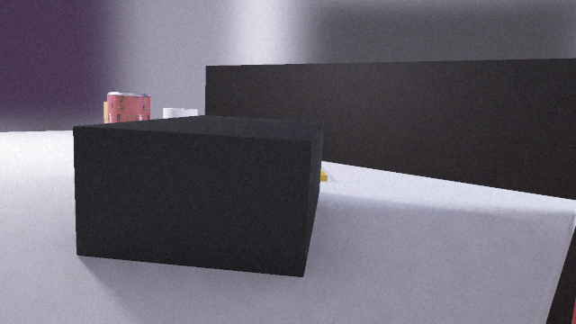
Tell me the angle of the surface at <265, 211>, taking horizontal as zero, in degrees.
90
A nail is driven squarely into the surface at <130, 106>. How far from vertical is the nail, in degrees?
90
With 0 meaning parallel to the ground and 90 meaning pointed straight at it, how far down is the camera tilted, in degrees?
8
